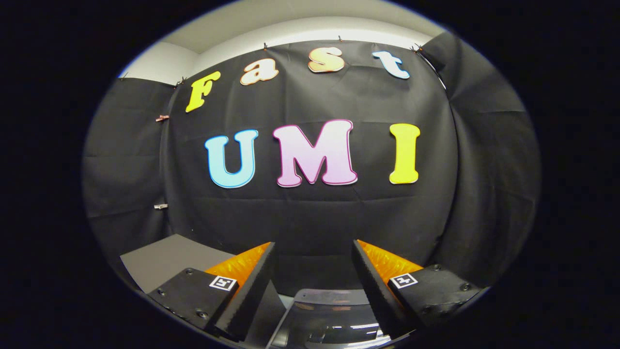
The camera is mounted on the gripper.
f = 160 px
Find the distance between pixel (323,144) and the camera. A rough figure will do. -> about 20 inches
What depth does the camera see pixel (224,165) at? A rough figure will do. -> about 22 inches
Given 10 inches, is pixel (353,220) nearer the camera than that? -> no
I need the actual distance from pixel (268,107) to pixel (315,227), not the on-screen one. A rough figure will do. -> about 21 inches
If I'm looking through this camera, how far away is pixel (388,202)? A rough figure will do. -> about 20 inches
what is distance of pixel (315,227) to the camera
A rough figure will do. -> about 22 inches
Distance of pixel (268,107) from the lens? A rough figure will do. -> about 20 inches
